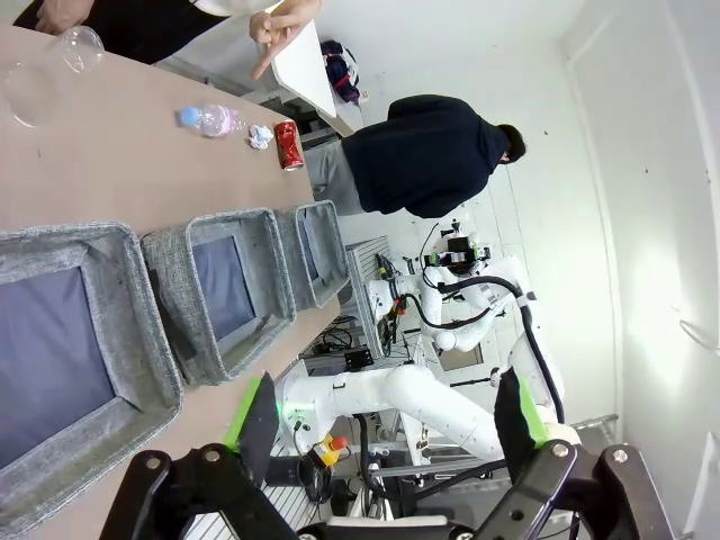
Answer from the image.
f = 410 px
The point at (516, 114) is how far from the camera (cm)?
322.1 cm
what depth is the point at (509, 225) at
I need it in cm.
342.9 cm
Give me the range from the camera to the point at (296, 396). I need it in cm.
103.9 cm
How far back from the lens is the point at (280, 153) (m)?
0.996 m
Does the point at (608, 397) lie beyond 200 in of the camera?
No
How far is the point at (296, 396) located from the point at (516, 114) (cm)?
318.0 cm
